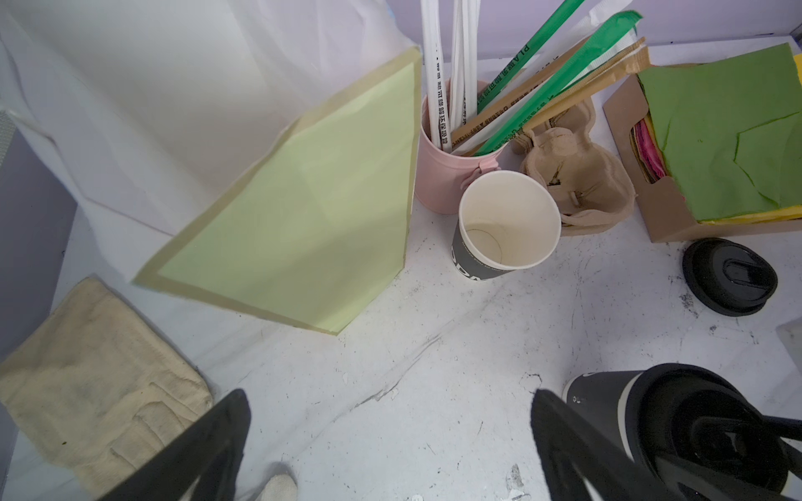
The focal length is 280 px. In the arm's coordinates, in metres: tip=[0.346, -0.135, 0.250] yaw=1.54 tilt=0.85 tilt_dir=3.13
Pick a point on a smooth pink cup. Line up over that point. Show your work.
Smooth pink cup: pixel (447, 174)
Where the gripper would land: (393, 381)
Error right in the picture ≈ 0.056 m
Error up in the picture ≈ 0.185 m
Picture right, in the arm's axes = (cos(yaw), sin(yaw)) = (cos(1.54), sin(1.54)) = (0.031, 1.000)
Picture up, in the arm's axes = (-sin(yaw), cos(yaw)) = (-1.000, 0.031)
Move = error right × picture right + error up × picture up = 0.056 × (0.031, 1.000) + 0.185 × (-1.000, 0.031) = (-0.183, 0.062) m
Target = tip + move = (0.346, -0.135) + (-0.183, 0.062) = (0.163, -0.073) m
Distance to move = √((-0.183)² + 0.062²) = 0.193 m
Lined up already (within 0.02 m)? 0.193 ≥ 0.02, so no
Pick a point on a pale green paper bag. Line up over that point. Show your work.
Pale green paper bag: pixel (293, 251)
Where the gripper would land: (393, 381)
Error right in the picture ≈ -0.044 m
Error up in the picture ≈ 0.058 m
Picture right, in the arm's axes = (cos(yaw), sin(yaw)) = (cos(1.54), sin(1.54)) = (0.031, 1.000)
Picture up, in the arm's axes = (-sin(yaw), cos(yaw)) = (-1.000, 0.031)
Move = error right × picture right + error up × picture up = -0.044 × (0.031, 1.000) + 0.058 × (-1.000, 0.031) = (-0.059, -0.042) m
Target = tip + move = (0.346, -0.135) + (-0.059, -0.042) = (0.287, -0.177) m
Distance to move = √((-0.059)² + (-0.042)²) = 0.072 m
Lined up already (within 0.02 m)? 0.072 ≥ 0.02, so no
